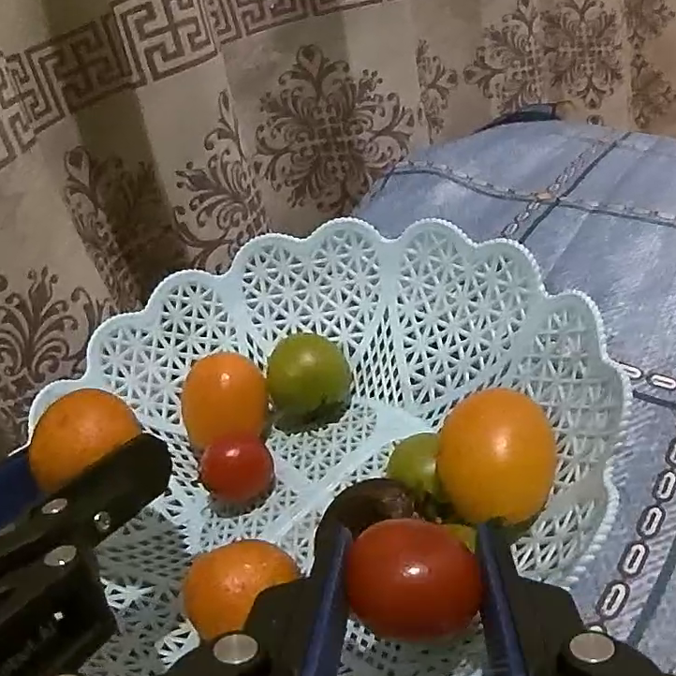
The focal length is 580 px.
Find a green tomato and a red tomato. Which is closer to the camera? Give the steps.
Green tomato: pixel (306, 368), depth ≈ 22.7 cm
Red tomato: pixel (410, 579), depth ≈ 10.1 cm
Depths: 10.1 < 22.7
Closer: red tomato
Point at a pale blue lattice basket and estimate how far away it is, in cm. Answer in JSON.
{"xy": [436, 317], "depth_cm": 24.0}
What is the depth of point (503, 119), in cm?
47.3
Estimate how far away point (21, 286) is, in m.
0.21
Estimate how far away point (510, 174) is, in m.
0.37
